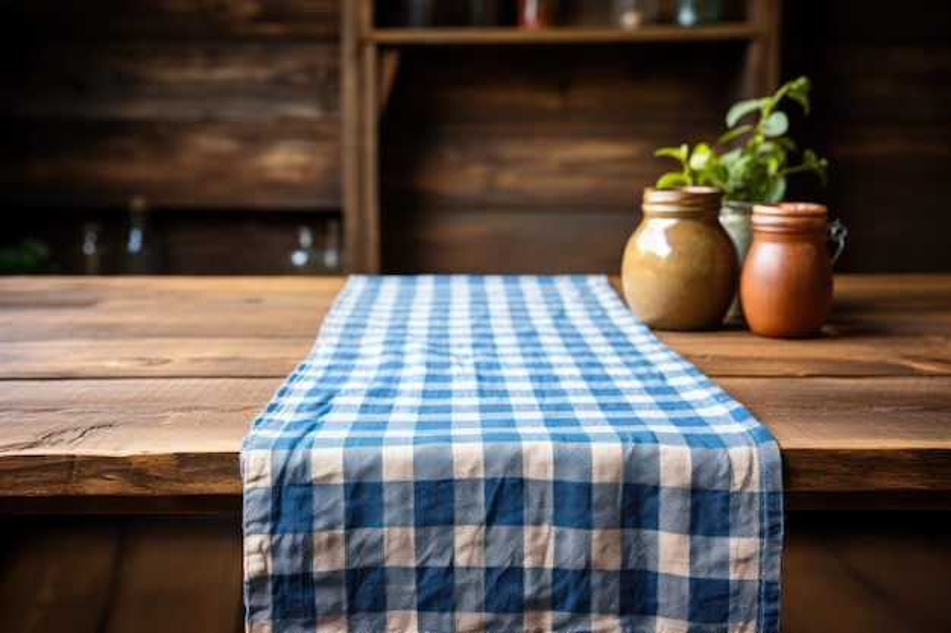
The breadth of the ceramic jar at <679, 261> is about 0.13 metres.
From one end to the other, the shelf board is roughly 0.74 metres.
Judging from the image, the jar lid at <789, 216> is about 0.08 metres long.
Checking the jar lid at <789, 216> against the shelf board, the farther from the camera turns out to be the shelf board.
